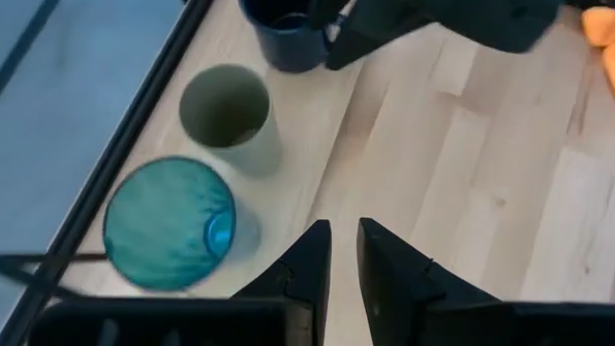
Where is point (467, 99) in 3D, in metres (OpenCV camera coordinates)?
(0.218, -0.100, 0.451)

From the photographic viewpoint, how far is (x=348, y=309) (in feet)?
1.28

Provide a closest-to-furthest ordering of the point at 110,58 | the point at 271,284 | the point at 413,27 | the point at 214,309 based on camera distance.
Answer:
the point at 214,309 < the point at 271,284 < the point at 413,27 < the point at 110,58

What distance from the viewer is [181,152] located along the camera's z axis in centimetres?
40.5

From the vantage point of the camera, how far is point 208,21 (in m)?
0.48

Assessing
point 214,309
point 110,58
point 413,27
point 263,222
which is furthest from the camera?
point 110,58

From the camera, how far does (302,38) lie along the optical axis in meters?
0.34

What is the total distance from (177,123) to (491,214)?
40.6 cm

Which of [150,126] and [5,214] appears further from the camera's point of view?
[5,214]

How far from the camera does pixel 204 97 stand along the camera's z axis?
286 mm

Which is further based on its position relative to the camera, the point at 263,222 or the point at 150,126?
the point at 150,126

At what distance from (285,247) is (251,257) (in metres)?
0.04

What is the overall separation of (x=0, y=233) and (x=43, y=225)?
159 millimetres

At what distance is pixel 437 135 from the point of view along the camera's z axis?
0.44 m

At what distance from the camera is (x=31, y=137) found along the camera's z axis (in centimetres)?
130.0

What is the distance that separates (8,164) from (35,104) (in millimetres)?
251

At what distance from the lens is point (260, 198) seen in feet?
1.26

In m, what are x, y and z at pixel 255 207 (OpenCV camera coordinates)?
(-0.059, 0.039, 0.382)

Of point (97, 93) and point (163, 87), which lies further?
point (97, 93)

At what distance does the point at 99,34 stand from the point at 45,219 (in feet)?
2.51

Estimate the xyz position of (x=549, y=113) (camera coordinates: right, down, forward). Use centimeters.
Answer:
(32.6, -8.1, 44.1)

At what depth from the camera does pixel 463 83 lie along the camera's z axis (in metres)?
0.46

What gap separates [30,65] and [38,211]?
1.992 feet
